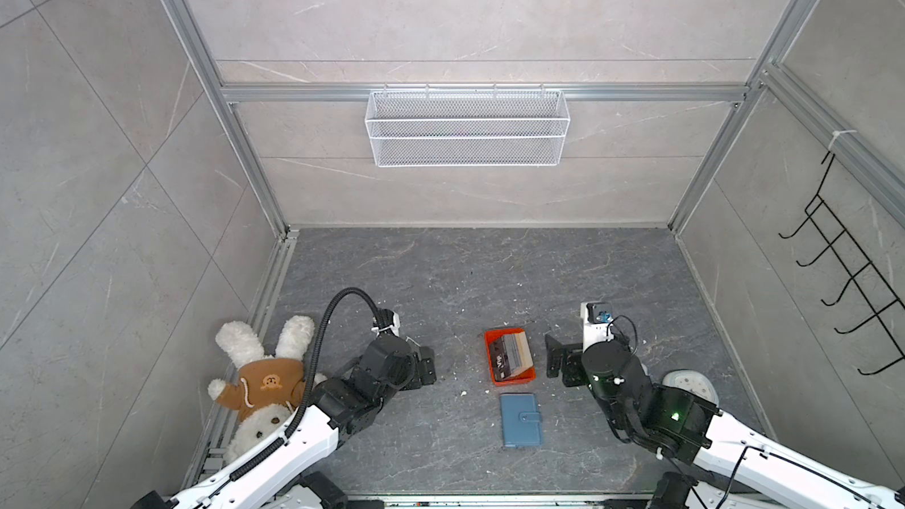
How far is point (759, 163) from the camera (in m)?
0.951
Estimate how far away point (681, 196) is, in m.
1.198
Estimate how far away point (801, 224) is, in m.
0.815
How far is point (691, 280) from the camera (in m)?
1.180
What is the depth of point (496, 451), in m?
0.833
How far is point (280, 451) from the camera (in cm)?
49.4
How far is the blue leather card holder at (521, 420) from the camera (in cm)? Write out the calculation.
Endpoints: (521, 392), (521, 448)
True span ≈ 11.4 cm
Span in the image = 448 − 392 = 56 px
Focal length ≈ 410 px
Depth = focal length × true span ÷ span in the image = 410 × 11.4 ÷ 56 = 83.5 cm
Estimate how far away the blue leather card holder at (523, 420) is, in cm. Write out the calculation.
Endpoints: (502, 420), (544, 420)
True span ≈ 8.7 cm
Span in the image = 544 − 502 = 42 px
Depth = focal length × true span ÷ span in the image = 410 × 8.7 ÷ 42 = 84.9 cm
